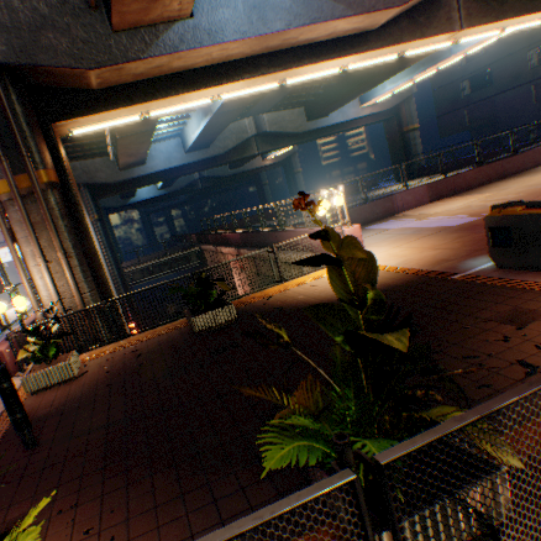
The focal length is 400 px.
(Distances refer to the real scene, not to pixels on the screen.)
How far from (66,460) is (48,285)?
6.38 meters

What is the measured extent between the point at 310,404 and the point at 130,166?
30.4m

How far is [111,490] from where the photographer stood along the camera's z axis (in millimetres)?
4174

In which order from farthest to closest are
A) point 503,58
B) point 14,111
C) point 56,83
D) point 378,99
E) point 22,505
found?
point 503,58
point 378,99
point 56,83
point 14,111
point 22,505

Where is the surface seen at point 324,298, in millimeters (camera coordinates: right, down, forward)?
(1204, 680, 9419)

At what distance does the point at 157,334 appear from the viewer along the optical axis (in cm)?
1007

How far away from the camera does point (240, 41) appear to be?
1122 centimetres

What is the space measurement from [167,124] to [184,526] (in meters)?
26.6

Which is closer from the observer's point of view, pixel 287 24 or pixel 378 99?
pixel 287 24

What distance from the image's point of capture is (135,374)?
758 cm

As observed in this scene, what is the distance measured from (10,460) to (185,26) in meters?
10.7

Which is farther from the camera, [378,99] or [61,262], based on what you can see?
[378,99]

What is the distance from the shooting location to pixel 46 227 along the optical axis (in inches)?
404

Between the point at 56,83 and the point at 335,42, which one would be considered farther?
the point at 335,42

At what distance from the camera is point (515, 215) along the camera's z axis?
7.70 meters

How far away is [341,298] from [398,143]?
136 ft

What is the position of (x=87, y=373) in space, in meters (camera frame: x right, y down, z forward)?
(-4.15, 2.34, 8.40)

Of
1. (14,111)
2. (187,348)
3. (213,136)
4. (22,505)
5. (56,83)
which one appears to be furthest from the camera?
(213,136)

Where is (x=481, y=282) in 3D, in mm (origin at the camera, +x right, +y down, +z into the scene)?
(3856, 251, 7810)

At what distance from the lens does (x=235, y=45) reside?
11.4 metres

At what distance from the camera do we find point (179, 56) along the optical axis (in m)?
10.8

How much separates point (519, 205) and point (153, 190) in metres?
54.0

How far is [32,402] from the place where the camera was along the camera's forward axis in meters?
7.50
